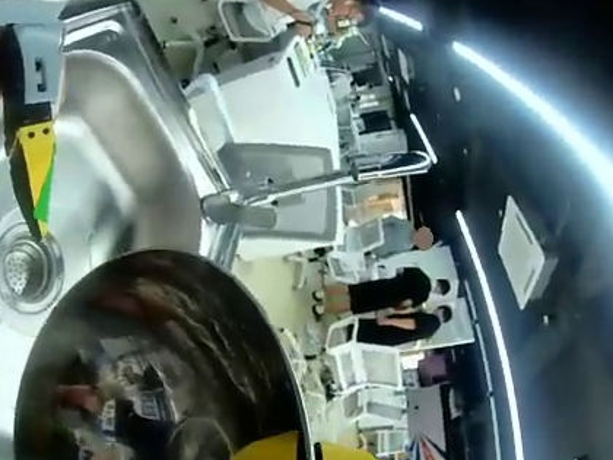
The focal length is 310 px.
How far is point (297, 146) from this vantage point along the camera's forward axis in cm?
104.5

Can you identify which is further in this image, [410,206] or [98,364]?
[410,206]

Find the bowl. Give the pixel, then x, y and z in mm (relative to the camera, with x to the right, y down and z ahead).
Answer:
(151,415), at (-91, 101, 137)

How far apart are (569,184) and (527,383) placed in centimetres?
232.1

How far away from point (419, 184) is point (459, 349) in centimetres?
283.7

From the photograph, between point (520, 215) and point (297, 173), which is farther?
point (520, 215)

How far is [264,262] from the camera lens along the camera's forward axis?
2560 mm

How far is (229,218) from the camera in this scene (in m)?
0.396

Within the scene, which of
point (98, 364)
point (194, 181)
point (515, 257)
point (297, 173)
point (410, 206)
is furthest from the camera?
point (410, 206)

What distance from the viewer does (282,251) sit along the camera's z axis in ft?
6.782

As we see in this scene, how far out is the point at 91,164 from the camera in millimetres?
369

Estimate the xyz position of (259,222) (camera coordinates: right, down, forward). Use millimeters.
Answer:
(-59, -10, 388)

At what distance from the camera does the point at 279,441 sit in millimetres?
84

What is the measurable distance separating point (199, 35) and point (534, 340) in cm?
405.8

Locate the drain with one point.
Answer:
[27,267]

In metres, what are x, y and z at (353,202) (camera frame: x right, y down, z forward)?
(0.667, -0.402, 4.361)

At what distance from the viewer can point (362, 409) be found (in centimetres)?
255.8

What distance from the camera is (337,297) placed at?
3558 millimetres

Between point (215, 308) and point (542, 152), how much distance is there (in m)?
3.105
